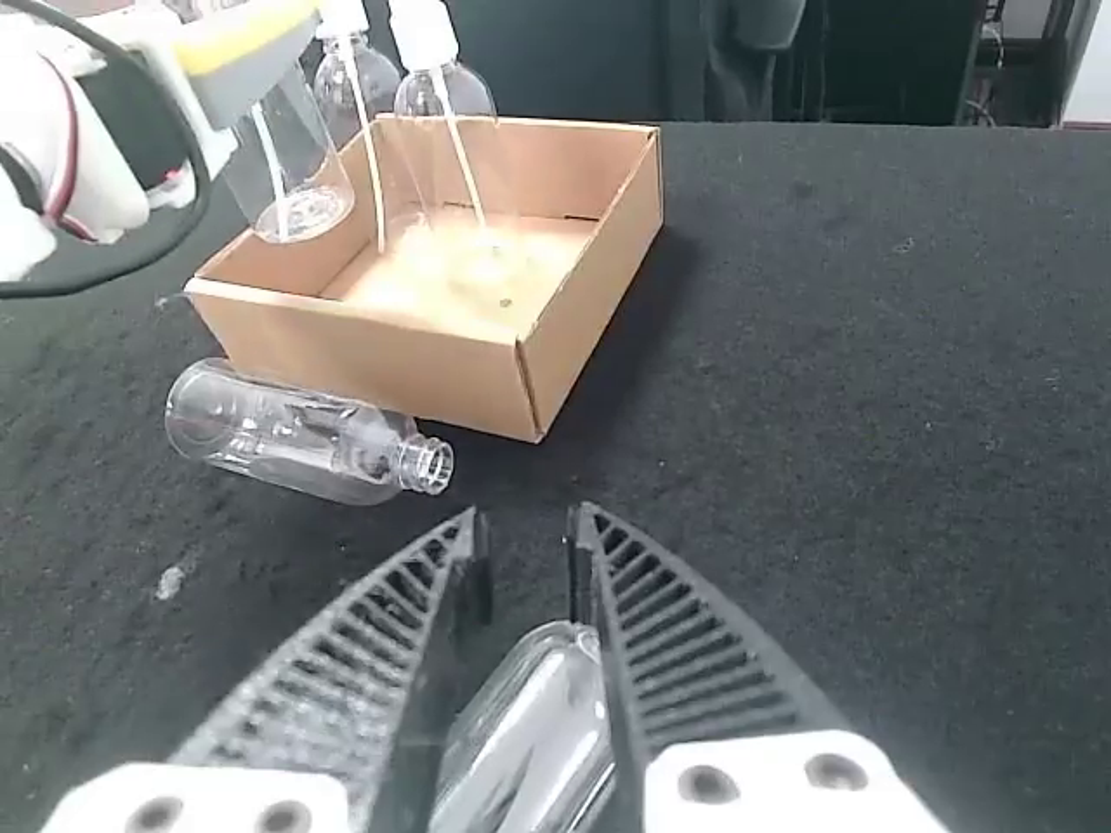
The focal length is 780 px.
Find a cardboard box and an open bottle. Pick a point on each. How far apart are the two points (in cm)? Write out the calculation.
Cardboard box: pixel (523, 372), depth ≈ 25.8 cm
Open bottle: pixel (299, 432), depth ≈ 26.8 cm
Difference across the image ≈ 8.0 cm
Depth difference = 26.8 − 25.8 = 1.0 cm
Total distance = √(difference across the image² + depth difference²) = √(8.0² + 1.0²) = 8.1 cm
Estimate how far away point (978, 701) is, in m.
0.20
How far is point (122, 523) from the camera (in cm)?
28.7
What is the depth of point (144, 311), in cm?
38.1
